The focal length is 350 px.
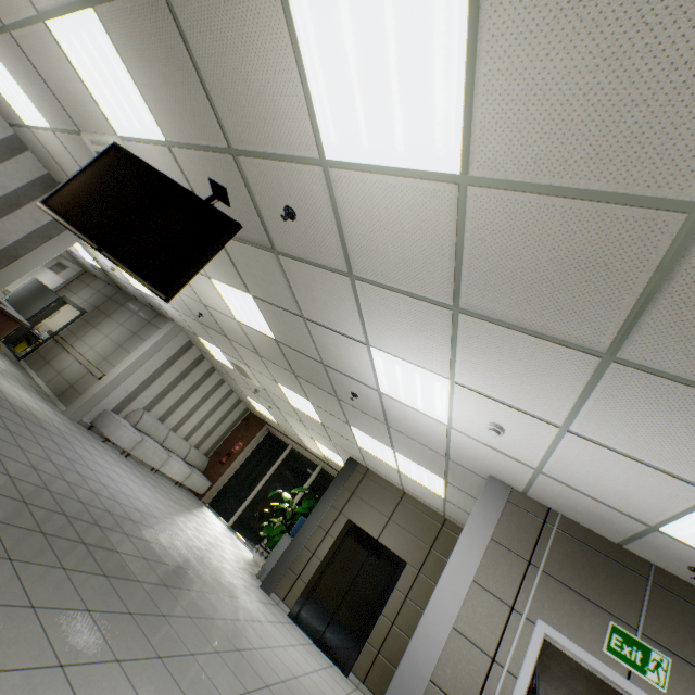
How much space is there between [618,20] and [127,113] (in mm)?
3986

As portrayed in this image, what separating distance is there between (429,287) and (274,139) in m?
1.56

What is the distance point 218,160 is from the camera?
308 cm

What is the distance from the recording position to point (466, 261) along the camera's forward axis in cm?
228

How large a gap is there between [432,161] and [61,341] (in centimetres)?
1207

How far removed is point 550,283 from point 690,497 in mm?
2142

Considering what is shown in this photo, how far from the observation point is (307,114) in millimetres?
2188

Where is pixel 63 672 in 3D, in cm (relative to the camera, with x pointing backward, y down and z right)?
(-211, 198, -173)

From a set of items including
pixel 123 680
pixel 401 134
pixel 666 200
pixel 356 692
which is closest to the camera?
pixel 666 200

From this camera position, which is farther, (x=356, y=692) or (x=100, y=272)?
(x=100, y=272)

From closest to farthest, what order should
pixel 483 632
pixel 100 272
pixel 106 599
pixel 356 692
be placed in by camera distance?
pixel 106 599 < pixel 483 632 < pixel 356 692 < pixel 100 272

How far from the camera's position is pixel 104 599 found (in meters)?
3.04

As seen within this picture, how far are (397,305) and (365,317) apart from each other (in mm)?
538

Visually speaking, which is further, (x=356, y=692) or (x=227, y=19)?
(x=356, y=692)

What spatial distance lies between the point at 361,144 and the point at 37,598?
12.5 feet

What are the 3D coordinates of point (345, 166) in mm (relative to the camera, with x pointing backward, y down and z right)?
(-2322, -1208, -11)

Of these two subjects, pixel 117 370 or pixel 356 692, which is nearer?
pixel 356 692

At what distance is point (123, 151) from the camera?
3.08 meters

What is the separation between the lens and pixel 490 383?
308cm

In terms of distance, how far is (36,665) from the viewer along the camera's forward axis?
6.64 feet

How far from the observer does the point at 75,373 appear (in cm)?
920

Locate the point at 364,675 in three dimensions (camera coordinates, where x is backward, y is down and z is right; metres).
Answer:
(-6.13, 5.79, 0.30)

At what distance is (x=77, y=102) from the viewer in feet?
12.7
